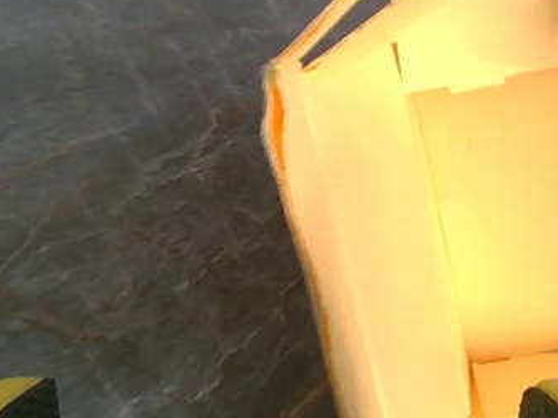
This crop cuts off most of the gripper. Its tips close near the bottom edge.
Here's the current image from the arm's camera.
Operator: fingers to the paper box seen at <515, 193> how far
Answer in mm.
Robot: 176 mm
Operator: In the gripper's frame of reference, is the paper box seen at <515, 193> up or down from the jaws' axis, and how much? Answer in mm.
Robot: 44 mm down
